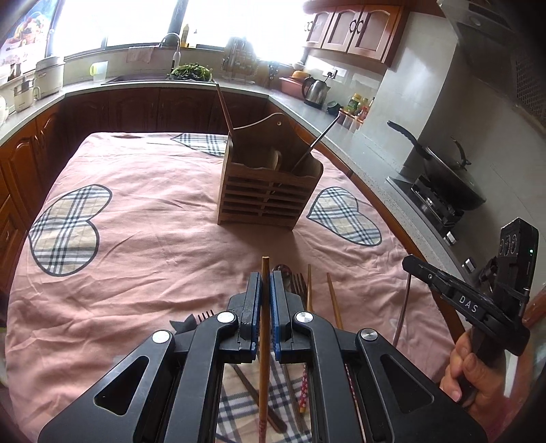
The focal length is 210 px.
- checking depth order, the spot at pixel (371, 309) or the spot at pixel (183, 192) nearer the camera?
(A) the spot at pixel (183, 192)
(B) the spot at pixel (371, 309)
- (B)
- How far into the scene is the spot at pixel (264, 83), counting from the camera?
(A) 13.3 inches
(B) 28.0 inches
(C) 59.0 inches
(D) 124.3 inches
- (C)
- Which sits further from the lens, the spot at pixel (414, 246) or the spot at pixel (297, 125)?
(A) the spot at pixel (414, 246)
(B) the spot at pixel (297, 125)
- (B)
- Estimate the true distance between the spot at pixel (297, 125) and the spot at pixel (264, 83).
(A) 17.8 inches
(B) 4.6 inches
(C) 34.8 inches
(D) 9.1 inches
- (C)
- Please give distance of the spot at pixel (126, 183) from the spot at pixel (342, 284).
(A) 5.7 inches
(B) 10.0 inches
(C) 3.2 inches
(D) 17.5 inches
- (D)
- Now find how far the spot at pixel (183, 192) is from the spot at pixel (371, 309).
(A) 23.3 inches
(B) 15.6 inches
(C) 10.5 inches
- (B)
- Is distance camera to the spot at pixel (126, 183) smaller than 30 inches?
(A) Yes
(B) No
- (A)
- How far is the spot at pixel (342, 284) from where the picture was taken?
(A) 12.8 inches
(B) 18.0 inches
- (A)
